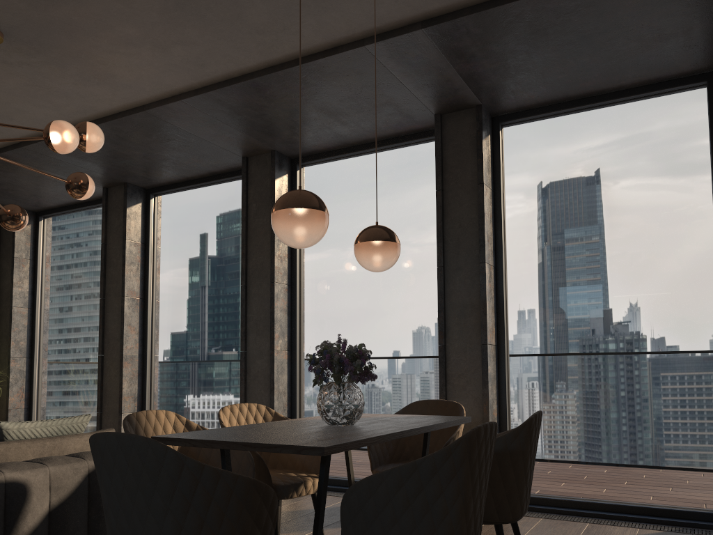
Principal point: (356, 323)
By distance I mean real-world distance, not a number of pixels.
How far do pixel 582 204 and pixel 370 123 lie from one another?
1.78 m

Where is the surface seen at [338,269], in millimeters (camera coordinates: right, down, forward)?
(-158, -487, 5480)

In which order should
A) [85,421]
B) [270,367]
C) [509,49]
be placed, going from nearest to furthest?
[85,421] → [509,49] → [270,367]

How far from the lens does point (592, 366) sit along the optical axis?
4.40 meters

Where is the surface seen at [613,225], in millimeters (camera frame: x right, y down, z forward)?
(1835, -704, 4397)

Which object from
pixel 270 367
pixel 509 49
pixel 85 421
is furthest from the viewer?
pixel 270 367

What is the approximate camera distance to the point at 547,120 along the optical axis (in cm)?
467

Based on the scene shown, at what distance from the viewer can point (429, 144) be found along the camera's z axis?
5135 millimetres

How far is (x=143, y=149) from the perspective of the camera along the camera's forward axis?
5507 mm

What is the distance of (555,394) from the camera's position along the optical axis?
14.8 ft

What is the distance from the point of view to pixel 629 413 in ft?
14.0

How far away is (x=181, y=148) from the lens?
18.0 ft

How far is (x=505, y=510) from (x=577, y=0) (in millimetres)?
2716

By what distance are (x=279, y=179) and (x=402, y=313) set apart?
169cm

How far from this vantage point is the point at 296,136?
17.1ft

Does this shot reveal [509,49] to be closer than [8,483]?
No

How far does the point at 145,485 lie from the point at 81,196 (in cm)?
314

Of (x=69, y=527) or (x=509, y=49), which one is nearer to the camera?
(x=69, y=527)

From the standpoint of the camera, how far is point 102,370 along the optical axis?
647 cm

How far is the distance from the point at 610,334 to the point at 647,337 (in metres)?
0.24

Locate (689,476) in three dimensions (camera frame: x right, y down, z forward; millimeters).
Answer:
(2202, 1006, 4064)

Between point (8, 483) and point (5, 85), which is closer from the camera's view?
point (8, 483)

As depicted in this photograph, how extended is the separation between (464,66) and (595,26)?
2.70 feet
